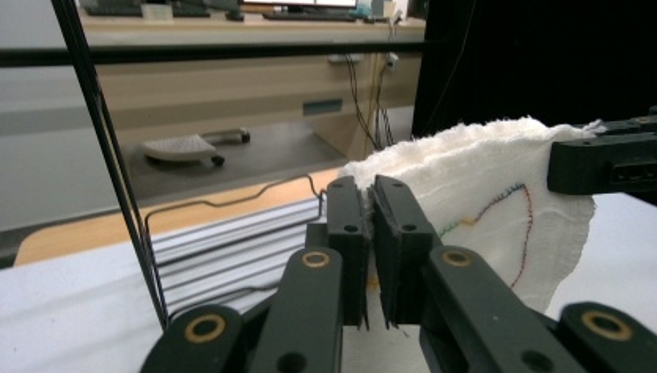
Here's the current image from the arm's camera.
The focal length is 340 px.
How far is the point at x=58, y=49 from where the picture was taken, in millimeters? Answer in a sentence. Relative to the camera, the point at x=58, y=49 sits at a depth of 810 mm.
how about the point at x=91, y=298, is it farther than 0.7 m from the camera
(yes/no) no
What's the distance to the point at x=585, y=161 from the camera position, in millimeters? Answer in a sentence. The camera is separated from the point at x=585, y=161 by 130 mm.
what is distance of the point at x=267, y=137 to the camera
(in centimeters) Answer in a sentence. Seen from the camera, the point at x=267, y=137 lies at a depth of 220.9 cm.
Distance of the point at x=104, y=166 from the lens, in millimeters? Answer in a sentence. From where the picture was taken, the point at x=104, y=166 is about 1246 mm away.
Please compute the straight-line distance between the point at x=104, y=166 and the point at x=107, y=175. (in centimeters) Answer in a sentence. The distance of the point at x=104, y=166 from the point at x=107, y=175 is about 4.1 cm.
